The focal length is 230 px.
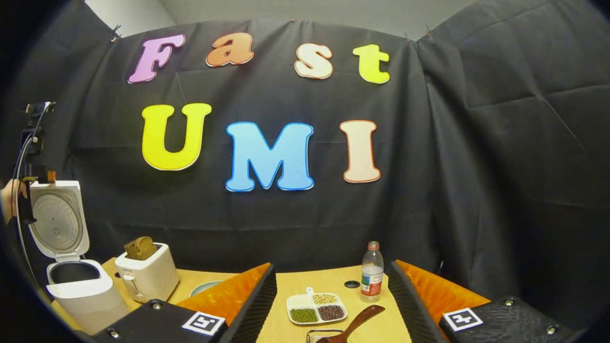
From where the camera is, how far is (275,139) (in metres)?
0.89

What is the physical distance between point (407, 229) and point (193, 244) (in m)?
0.89

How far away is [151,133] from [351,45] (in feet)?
3.58

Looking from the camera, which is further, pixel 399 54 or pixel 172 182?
pixel 399 54

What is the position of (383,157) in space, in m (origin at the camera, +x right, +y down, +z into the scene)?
(0.342, -0.069, 0.938)

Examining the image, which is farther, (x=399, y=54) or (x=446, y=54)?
(x=399, y=54)

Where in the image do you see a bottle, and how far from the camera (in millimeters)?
(372, 272), 521 millimeters

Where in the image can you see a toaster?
(147, 274)

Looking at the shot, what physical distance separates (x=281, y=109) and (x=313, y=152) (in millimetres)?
245

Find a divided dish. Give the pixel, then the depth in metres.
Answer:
[316, 309], 0.496 metres

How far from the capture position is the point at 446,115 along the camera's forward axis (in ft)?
2.78

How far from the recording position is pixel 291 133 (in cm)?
89.7

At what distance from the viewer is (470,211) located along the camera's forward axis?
672mm

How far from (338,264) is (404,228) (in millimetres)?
328

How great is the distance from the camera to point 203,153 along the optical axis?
2.740 ft

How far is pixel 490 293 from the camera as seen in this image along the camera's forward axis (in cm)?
47.6

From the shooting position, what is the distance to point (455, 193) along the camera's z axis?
73.1 cm

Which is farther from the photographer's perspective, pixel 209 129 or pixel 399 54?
pixel 399 54

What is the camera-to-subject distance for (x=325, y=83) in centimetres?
95.0

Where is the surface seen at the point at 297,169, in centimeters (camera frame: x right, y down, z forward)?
(-3.0, -0.9, 88.5)
